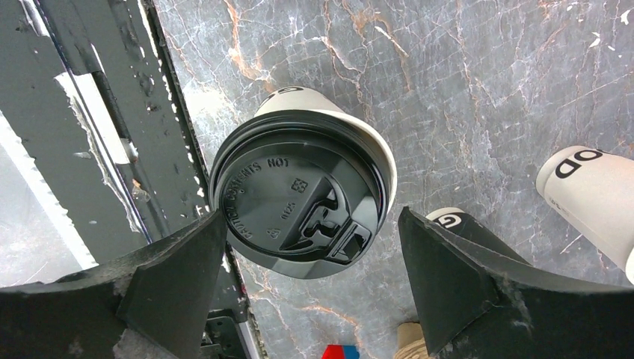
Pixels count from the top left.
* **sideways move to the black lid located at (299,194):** Left 0.6 centimetres.
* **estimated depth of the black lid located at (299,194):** 14.6 centimetres.
